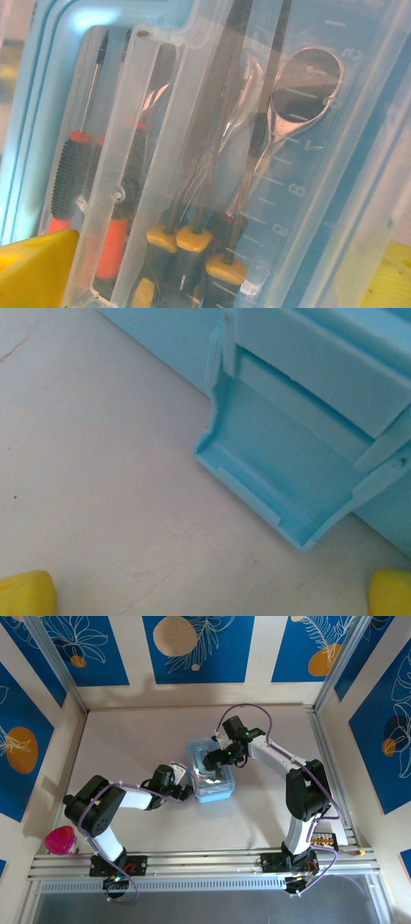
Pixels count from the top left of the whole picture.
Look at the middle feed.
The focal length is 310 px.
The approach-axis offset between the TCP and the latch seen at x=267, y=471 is 1.7 cm.
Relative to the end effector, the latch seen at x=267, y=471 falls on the right.
